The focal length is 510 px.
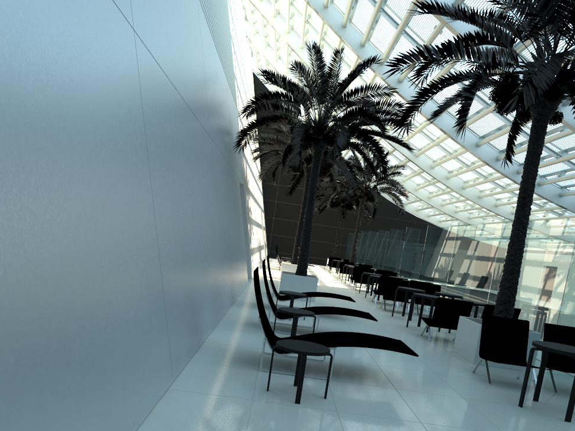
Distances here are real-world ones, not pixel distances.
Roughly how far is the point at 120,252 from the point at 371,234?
2488 cm

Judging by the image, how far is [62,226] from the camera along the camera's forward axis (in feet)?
9.30

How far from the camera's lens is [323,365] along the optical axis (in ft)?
21.3

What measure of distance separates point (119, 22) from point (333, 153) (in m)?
8.46

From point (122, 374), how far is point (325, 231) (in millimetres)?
35789

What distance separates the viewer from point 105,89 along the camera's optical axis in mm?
3942

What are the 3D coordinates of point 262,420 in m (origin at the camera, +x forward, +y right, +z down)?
(4.16, -0.21, 1.73)

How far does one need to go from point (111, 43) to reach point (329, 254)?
116ft

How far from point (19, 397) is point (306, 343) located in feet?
11.2

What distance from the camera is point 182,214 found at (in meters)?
6.37

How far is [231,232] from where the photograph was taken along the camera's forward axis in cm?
1230

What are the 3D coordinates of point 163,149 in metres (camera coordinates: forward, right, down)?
(5.71, -1.32, -0.69)

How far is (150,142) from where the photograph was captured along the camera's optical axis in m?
5.13

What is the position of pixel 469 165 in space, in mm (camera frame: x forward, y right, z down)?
(23511, 8079, -2144)

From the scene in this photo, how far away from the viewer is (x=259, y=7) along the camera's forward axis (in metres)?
26.8

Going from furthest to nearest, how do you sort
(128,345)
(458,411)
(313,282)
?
1. (313,282)
2. (458,411)
3. (128,345)

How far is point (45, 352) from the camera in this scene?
241 cm

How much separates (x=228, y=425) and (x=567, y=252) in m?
7.65

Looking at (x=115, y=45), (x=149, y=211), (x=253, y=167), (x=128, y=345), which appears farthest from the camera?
(x=253, y=167)

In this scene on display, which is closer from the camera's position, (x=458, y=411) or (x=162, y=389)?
(x=162, y=389)

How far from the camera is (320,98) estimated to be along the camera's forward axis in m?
14.0

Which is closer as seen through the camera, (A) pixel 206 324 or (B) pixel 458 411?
(B) pixel 458 411

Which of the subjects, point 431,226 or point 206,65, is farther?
point 431,226
